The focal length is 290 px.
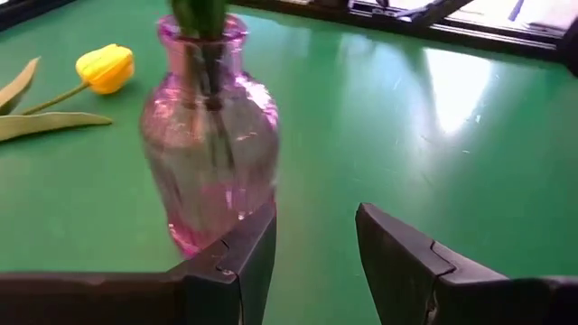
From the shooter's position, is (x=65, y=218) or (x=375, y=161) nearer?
(x=65, y=218)

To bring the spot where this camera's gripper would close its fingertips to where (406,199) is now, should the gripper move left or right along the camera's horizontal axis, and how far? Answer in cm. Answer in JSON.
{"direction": "right", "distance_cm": 7.8}

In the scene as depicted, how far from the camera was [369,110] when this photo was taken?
297mm

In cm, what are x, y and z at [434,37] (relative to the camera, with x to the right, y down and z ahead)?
(22.0, -19.8, 44.4)

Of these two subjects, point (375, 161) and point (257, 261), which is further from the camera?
point (375, 161)

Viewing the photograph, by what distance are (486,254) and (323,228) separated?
111mm

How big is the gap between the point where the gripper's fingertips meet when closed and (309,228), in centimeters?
8.9

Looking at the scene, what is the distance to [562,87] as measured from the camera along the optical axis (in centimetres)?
38.1

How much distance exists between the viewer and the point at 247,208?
0.485 feet

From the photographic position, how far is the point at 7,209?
0.182 meters

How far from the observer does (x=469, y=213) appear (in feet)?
0.715

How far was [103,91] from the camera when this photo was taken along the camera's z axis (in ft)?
0.853

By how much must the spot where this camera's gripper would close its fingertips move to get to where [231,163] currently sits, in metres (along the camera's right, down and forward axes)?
(-0.036, -0.020, 0.015)

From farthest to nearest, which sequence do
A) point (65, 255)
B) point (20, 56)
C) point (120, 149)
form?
point (20, 56) > point (120, 149) > point (65, 255)

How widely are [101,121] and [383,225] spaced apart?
248 millimetres

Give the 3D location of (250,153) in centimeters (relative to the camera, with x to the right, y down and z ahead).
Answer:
(-1.8, -0.5, 12.7)

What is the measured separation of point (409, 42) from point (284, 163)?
319 mm

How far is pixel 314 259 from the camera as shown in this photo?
18.1 centimetres

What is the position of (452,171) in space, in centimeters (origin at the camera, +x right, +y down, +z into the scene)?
(13.7, 0.4, 24.8)

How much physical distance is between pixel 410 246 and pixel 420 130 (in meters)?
0.239

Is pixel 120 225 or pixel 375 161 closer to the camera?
pixel 120 225

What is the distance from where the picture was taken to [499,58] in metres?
0.426

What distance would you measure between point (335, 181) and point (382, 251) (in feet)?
0.479

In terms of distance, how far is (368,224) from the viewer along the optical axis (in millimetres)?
92

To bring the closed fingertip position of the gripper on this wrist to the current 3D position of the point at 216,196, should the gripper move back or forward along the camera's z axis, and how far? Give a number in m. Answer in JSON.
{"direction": "forward", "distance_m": 0.024}

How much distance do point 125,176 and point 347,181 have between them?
164mm

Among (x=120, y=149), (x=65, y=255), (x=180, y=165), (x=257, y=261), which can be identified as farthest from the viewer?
(x=120, y=149)
